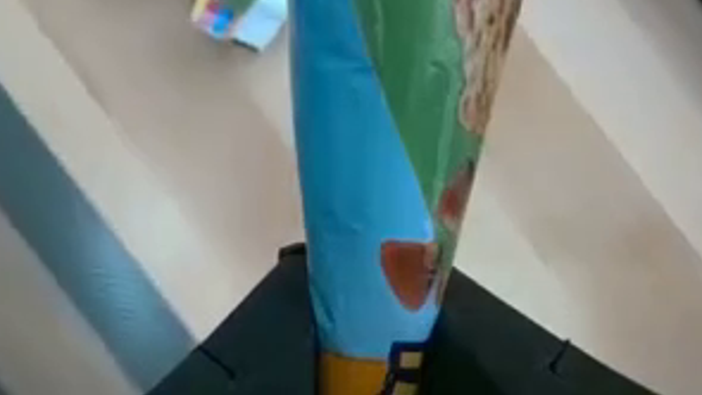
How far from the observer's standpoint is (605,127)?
0.269 meters

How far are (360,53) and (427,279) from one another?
0.025m

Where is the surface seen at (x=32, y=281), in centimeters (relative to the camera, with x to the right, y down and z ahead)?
(-11.2, 3.0, 26.7)

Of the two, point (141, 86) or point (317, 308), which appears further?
point (141, 86)

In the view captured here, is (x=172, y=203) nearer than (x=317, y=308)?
No

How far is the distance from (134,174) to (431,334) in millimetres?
200

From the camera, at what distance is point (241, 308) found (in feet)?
0.275

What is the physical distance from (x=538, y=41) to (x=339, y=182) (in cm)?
20.6

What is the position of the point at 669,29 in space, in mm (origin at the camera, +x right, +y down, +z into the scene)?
(107, -57, 267)

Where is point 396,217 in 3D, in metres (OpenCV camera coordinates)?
(0.004, 0.002, 0.078)

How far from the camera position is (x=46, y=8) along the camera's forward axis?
0.262m

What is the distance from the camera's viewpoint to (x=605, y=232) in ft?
0.890

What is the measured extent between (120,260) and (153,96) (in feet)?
0.191

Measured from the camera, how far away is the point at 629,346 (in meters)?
0.273

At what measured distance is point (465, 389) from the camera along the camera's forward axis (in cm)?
7.9

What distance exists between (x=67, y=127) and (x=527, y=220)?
0.162 meters

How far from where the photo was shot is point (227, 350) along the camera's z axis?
0.241ft

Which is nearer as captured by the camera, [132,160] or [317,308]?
[317,308]

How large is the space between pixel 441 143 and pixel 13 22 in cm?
23.2

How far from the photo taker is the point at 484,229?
27.1cm

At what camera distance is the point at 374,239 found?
0.079 m
